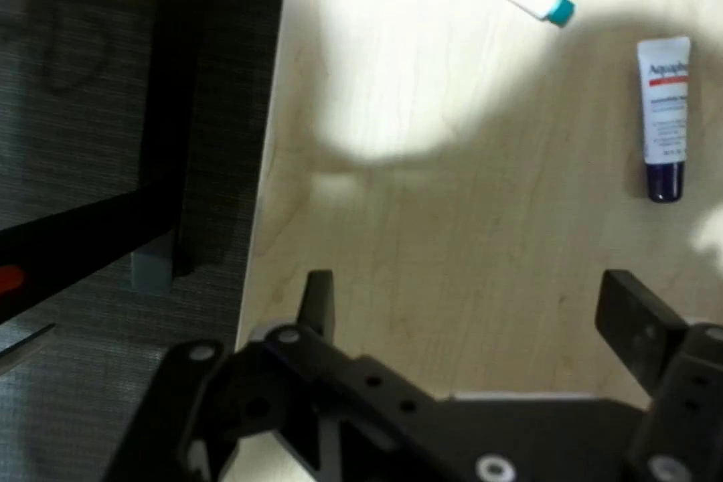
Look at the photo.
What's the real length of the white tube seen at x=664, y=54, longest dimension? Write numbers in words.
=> Three inches
